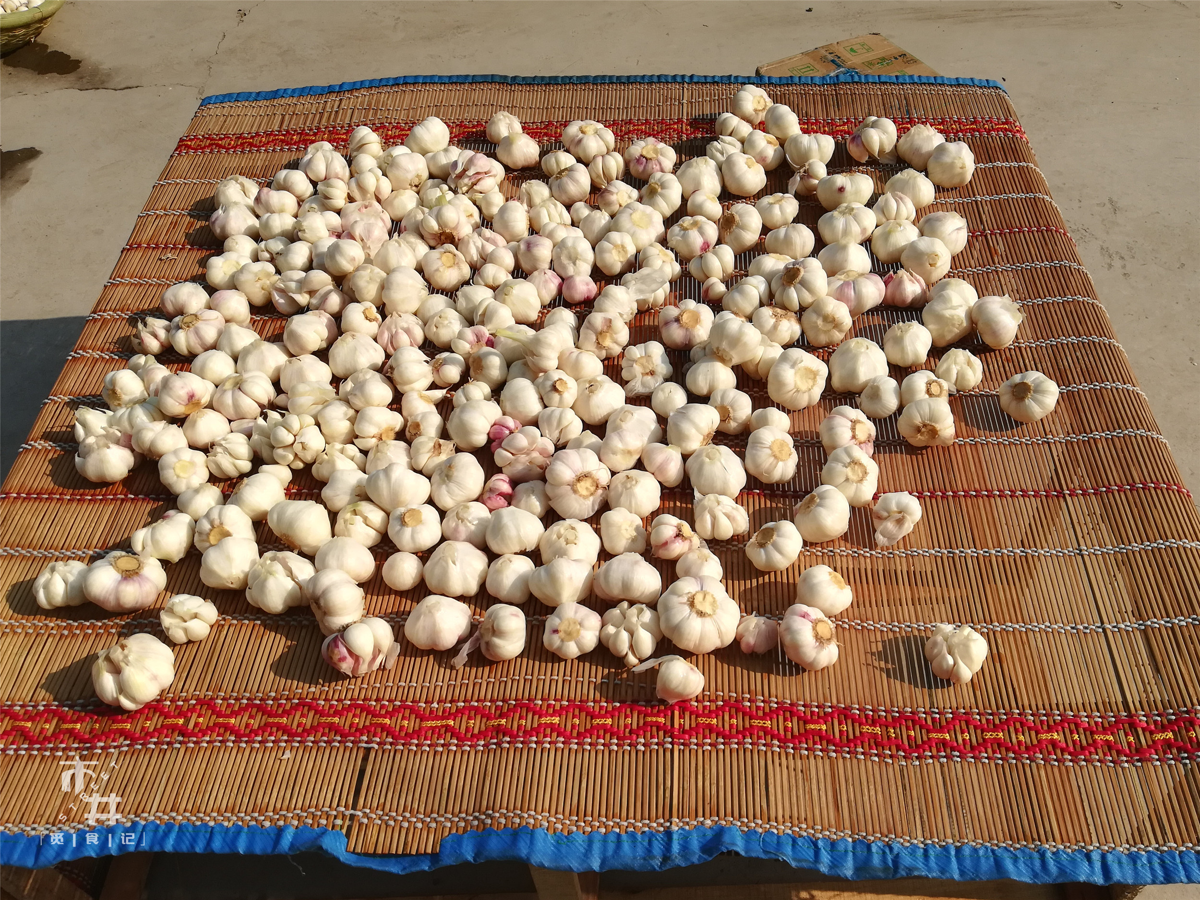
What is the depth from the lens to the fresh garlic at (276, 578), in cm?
73.5
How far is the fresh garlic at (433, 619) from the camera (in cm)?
78.2
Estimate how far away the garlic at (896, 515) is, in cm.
81.2
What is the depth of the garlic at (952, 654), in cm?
66.9
